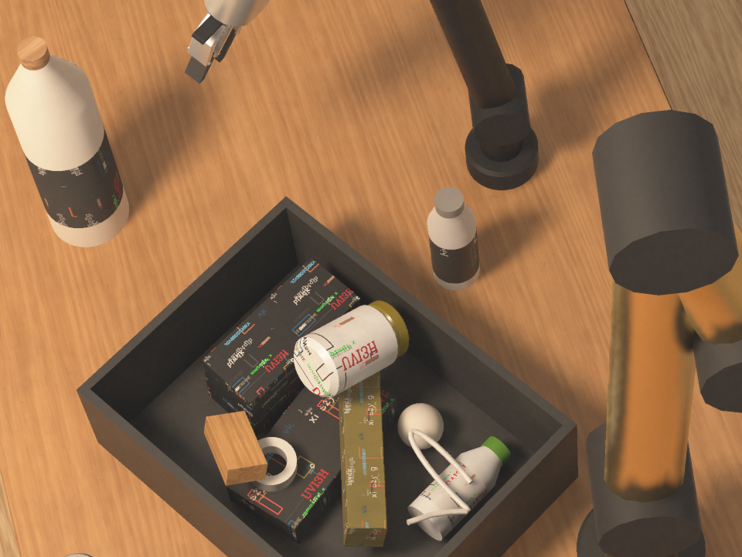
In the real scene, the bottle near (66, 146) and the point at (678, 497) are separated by 0.7 m, point to point.
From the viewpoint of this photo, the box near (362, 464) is 2.4 m away.
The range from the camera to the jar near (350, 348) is 2.4 m.
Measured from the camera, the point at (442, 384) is 2.5 m away.
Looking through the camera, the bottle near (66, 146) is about 2.5 m away.
